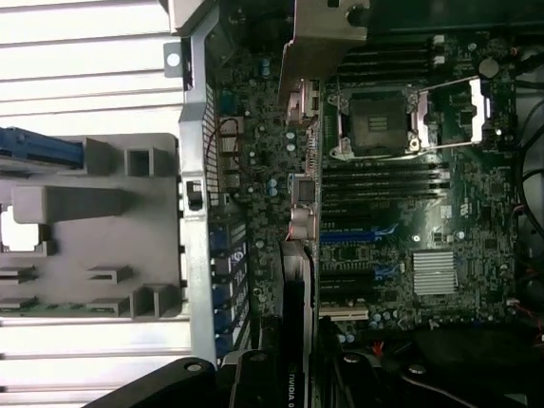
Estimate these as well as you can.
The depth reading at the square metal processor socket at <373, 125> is 387 millimetres.
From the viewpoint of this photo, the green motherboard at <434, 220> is 386 millimetres away.
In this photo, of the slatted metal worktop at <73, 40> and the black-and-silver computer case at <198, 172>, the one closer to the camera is the black-and-silver computer case.
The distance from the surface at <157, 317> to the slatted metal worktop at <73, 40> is 323 millimetres.
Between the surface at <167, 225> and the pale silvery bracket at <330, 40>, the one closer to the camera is the pale silvery bracket at <330, 40>.
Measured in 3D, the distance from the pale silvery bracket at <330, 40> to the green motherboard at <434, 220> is 318 millimetres.
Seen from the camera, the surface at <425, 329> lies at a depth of 377 millimetres.
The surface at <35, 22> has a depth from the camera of 432 millimetres.
